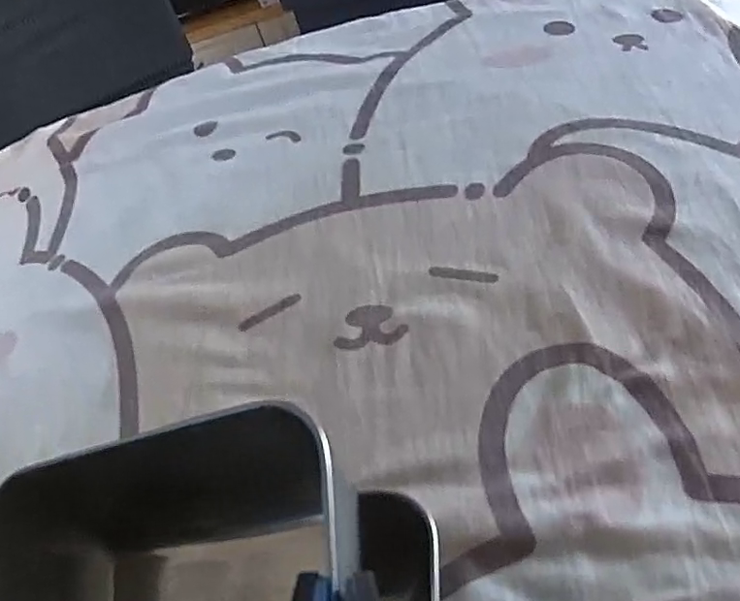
* **camera-to-point [193, 144] distance:** 51.9 centimeters.
* **camera depth of point [502, 106]:** 45.8 centimeters.
* **point [620, 599] camera distance:** 23.4 centimeters.
* **distant one of point [586, 158], point [462, 439]:** Point [586, 158].
